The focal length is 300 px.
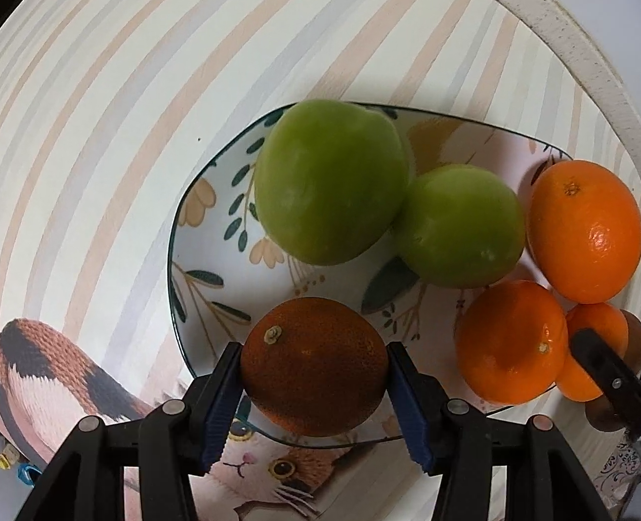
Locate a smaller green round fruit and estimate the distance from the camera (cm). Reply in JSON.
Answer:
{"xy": [459, 225], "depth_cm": 10.1}

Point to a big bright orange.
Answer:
(585,232)

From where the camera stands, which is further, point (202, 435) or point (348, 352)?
point (348, 352)

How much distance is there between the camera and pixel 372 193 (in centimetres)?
9.3

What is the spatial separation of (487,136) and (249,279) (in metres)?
0.143

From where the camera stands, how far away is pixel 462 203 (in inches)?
3.98

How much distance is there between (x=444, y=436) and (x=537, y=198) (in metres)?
0.127

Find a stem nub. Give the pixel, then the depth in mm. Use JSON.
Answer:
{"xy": [273, 335], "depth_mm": 94}

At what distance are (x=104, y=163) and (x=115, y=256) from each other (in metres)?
0.053

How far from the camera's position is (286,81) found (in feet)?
0.472

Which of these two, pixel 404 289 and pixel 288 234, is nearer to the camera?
pixel 288 234

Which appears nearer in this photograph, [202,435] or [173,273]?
[202,435]

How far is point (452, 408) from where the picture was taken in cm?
7.0

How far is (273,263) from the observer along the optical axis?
0.456 feet

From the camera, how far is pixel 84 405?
0.133m

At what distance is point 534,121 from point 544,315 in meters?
0.155

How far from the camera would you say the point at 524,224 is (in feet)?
0.356

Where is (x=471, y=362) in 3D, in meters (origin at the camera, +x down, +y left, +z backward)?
(0.047, -0.071, -0.124)

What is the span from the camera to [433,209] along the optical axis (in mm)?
105

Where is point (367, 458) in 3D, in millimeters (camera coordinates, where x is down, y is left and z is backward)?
(125, -31, -161)
